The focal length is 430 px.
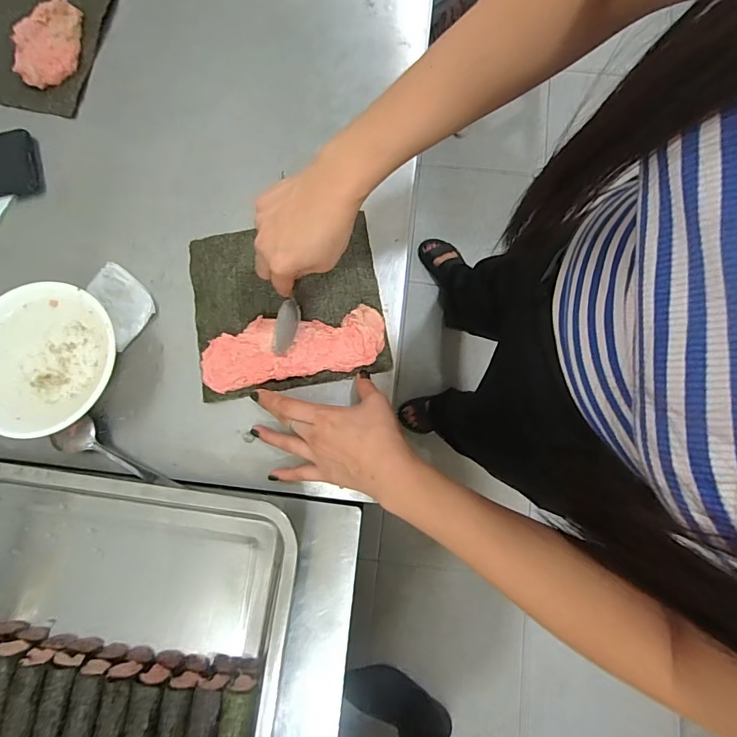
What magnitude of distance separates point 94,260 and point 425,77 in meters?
0.393

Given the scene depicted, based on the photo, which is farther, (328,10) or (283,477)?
(328,10)

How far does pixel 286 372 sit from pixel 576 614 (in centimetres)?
30.0

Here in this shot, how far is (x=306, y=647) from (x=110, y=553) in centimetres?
20.7

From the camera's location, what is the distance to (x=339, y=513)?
43.2 centimetres

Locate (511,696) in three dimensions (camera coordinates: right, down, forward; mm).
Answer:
(362, 832, 1146)

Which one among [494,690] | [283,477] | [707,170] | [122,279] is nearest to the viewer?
[707,170]

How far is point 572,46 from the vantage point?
26.7 centimetres

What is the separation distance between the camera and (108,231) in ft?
1.527

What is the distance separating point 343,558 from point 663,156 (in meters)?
0.395

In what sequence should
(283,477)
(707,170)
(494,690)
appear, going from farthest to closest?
1. (494,690)
2. (283,477)
3. (707,170)

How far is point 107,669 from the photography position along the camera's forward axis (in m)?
0.391

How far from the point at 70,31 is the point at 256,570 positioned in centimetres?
63.7

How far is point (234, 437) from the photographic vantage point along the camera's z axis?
432mm

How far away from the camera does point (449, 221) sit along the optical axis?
1272mm

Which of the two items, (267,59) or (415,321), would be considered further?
(415,321)

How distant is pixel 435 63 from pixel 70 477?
44.4 cm

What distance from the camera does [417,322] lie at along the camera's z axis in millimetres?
1270

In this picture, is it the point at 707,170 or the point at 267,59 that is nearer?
the point at 707,170

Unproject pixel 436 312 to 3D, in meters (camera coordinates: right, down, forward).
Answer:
(0.200, -0.169, 1.261)

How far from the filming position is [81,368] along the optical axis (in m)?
0.427

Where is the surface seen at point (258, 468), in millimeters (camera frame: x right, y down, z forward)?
(-109, 97, 427)

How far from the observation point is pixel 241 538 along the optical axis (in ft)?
1.384
